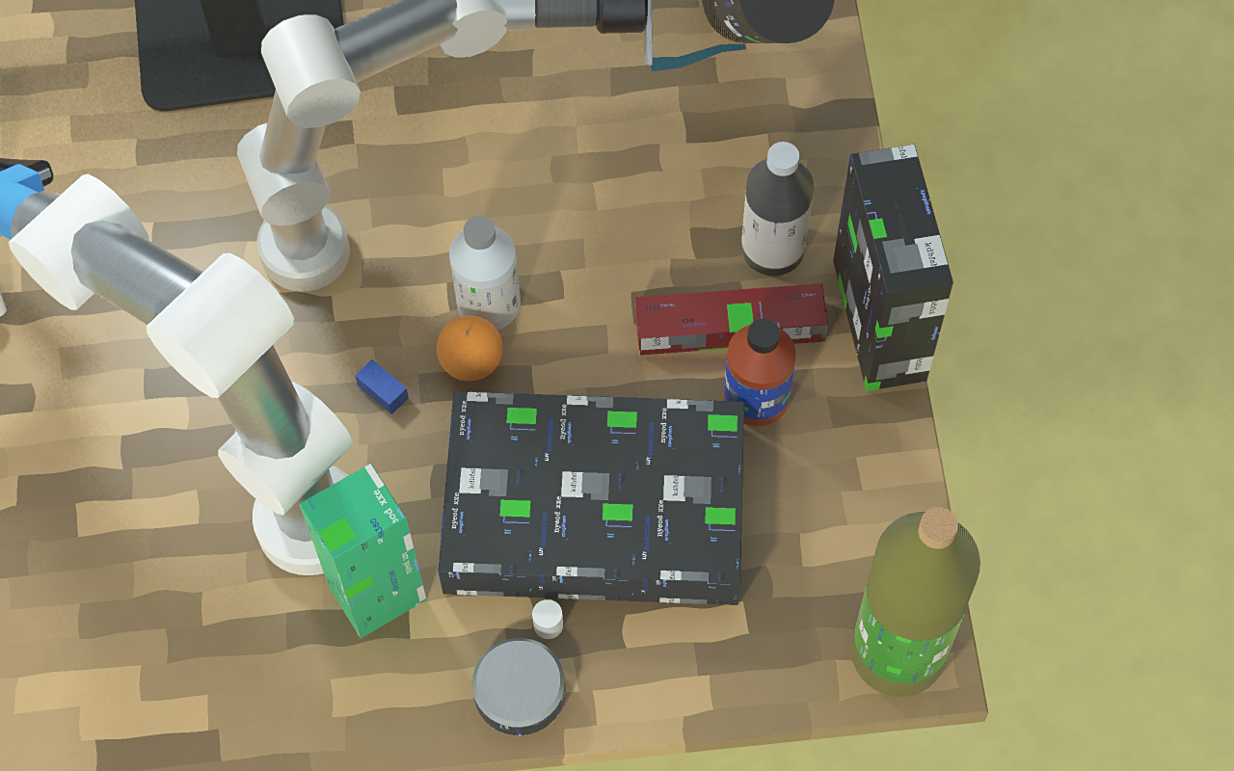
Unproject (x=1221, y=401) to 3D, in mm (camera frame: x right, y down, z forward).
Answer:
(881, 23, 3197)

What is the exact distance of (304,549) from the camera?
2060mm

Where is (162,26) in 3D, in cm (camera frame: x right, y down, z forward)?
(-48.7, -38.5, 235.3)

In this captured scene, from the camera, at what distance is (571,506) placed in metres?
2.051

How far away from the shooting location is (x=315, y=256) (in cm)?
219.8

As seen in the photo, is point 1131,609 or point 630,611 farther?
point 1131,609

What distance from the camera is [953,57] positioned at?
346.5 centimetres

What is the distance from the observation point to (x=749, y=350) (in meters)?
2.055

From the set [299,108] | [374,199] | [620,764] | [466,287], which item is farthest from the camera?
[620,764]

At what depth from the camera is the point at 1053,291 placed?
3.280 m

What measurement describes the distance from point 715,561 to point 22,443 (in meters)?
0.693

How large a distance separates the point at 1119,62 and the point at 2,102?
6.062 feet

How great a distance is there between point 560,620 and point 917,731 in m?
1.088

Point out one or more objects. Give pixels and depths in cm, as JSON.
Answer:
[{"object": "can", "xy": [519, 686], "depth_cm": 199.9}, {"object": "box", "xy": [593, 498], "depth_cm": 205.4}]

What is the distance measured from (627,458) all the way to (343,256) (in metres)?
0.374

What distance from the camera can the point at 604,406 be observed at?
2.096m

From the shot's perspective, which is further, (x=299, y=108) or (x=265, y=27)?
(x=265, y=27)

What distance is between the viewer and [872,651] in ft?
6.426
